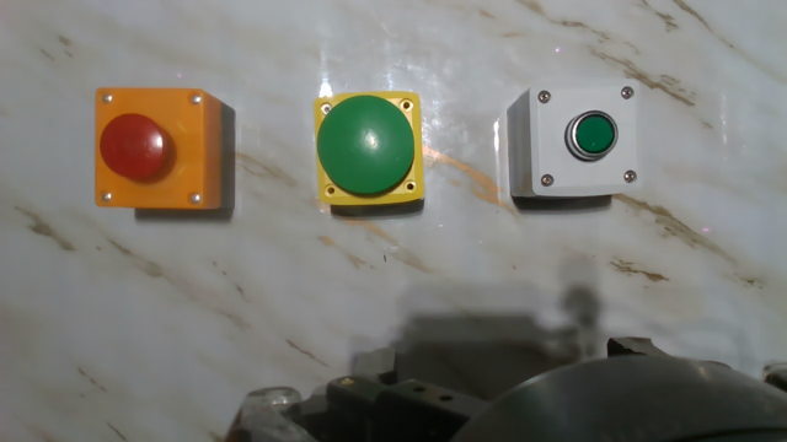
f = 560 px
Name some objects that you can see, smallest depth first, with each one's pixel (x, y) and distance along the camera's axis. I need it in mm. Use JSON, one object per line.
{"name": "yellow green push button", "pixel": [365, 143], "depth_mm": 342}
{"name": "yellow green push button", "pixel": [592, 134], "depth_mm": 345}

